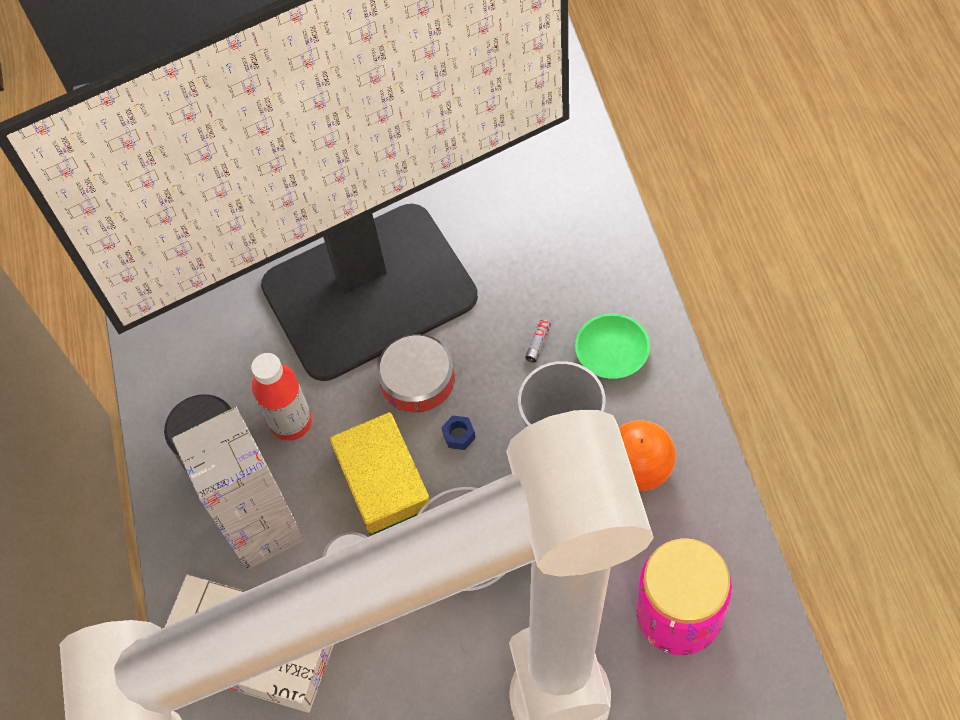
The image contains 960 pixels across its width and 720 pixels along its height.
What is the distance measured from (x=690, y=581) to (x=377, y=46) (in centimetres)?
57.7

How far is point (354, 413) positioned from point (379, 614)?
2.002 ft

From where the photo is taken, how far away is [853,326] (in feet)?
8.13

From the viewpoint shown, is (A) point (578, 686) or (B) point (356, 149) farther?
(B) point (356, 149)

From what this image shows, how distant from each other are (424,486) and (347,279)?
276 mm

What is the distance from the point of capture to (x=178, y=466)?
1.44 metres

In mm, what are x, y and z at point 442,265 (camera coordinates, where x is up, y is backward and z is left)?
(111, -1533, 44)

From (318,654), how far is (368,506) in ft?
0.53

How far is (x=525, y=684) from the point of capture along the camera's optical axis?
3.880ft

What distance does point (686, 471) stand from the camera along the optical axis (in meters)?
1.40

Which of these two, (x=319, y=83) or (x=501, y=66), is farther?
(x=501, y=66)

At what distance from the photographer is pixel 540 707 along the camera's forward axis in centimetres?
116.3

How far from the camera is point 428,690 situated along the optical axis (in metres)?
1.31

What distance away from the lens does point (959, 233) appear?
2560mm

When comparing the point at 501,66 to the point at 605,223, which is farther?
the point at 605,223

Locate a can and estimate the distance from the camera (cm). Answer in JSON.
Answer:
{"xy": [416, 373], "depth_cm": 143.9}

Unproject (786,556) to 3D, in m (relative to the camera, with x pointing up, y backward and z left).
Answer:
(-0.342, -2.272, -0.533)

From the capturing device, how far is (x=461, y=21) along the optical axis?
1.24 meters

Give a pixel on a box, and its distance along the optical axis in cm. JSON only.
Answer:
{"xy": [238, 488], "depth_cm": 122.6}
